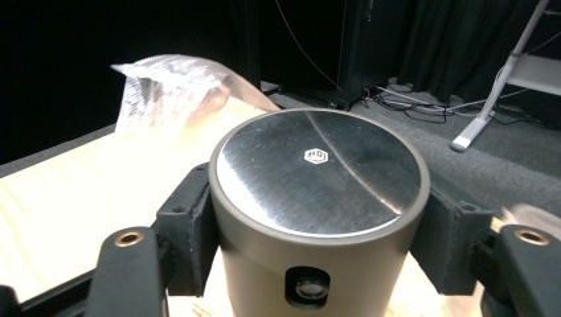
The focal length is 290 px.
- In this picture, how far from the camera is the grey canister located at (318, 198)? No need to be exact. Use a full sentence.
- The estimated depth of the grey canister located at (318, 198) from the camera is 3 in.
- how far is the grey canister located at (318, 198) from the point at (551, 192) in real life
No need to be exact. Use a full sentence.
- The 3D distance between the point at (551, 192) and the grey canister located at (318, 198) comes to 62 in.
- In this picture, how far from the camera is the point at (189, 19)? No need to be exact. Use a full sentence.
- The distance between the camera and the point at (189, 19) comes out to 55 in.
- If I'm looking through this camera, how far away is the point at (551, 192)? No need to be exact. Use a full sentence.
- The distance between the camera and the point at (551, 192) comes out to 47 in.
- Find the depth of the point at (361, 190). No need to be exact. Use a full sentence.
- The point at (361, 190) lies at roughly 3 in from the camera.
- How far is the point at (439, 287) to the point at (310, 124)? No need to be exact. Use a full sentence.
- The segment joining the point at (439, 287) and the point at (310, 124) has a length of 2 in.
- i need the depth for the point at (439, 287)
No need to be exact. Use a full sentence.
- The point at (439, 287) has a depth from the camera of 3 in.
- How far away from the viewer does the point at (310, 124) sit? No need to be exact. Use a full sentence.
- Measured from the camera, the point at (310, 124) is 4 in away.
